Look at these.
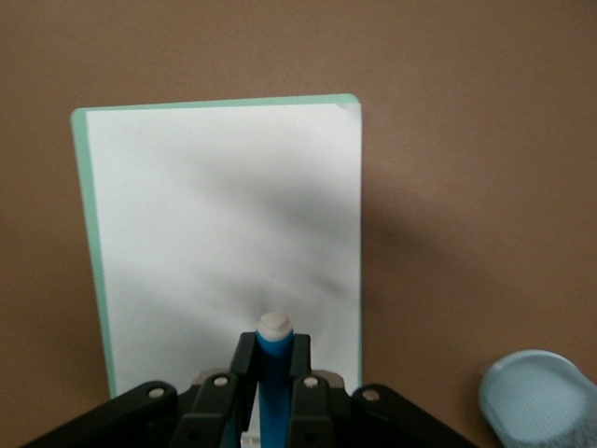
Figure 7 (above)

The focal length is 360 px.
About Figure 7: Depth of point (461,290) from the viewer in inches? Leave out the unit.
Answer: 11.0
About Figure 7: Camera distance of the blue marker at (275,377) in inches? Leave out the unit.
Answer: 6.0
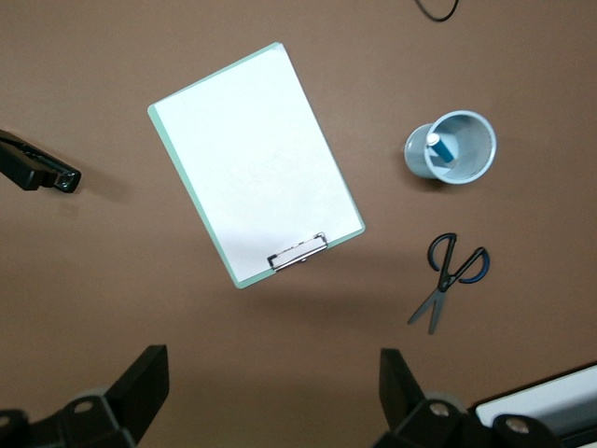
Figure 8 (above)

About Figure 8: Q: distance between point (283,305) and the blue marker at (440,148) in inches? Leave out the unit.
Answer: 12.9
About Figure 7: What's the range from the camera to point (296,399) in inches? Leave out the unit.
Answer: 4.3
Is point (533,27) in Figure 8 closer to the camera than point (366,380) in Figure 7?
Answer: No.
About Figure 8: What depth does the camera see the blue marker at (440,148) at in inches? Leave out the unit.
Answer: 18.7
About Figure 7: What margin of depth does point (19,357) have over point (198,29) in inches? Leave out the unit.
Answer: 2.3
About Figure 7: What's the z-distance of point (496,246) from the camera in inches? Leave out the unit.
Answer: 10.7
